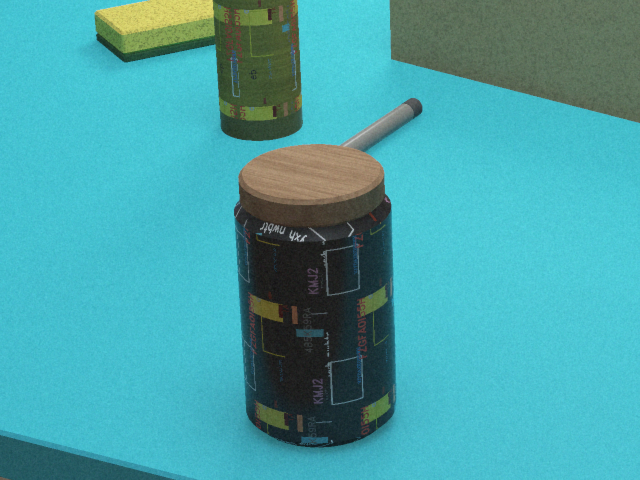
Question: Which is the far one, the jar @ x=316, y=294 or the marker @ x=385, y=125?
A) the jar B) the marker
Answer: B

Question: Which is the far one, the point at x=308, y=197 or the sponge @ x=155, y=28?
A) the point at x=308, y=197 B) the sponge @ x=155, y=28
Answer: B

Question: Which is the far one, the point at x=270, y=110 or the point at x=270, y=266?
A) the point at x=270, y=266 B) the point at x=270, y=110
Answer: B

